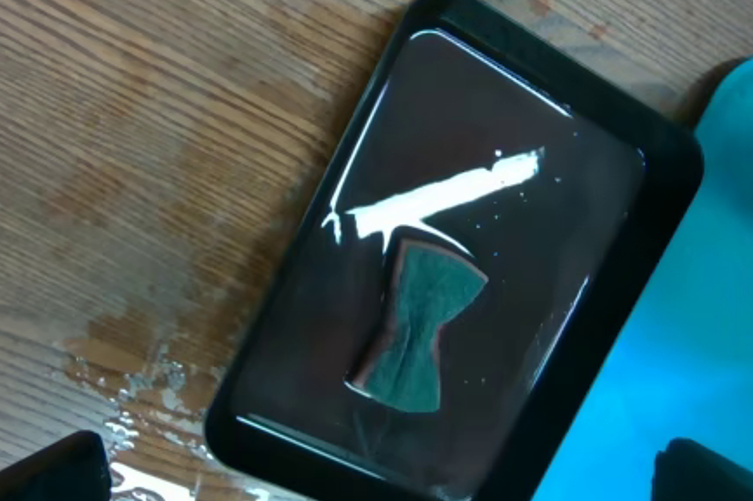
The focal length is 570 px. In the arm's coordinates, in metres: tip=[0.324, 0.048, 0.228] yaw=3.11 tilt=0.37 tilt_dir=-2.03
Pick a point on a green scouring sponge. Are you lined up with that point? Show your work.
Green scouring sponge: pixel (437, 279)
Going straight down, the gripper lands at: (316, 273)
Error right in the image ≈ 0.065 m
Error up in the image ≈ 0.000 m
Image right, in the arm's axes = (cos(yaw), sin(yaw)) = (cos(3.11), sin(3.11)) = (-1.000, 0.032)
Image up, in the arm's axes = (-sin(yaw), cos(yaw)) = (-0.032, -1.000)
Move = error right · image right + error up · image up = 0.065 · (-1.000, 0.032) + 0.000 · (-0.032, -1.000) = (-0.065, 0.002) m
Target = tip + move = (0.324, 0.048) + (-0.065, 0.002) = (0.259, 0.050) m
Distance to move = √((-0.065)² + 0.002²) = 0.065 m
Lined up (within 0.02 m)? 0.065 ≥ 0.02, so no
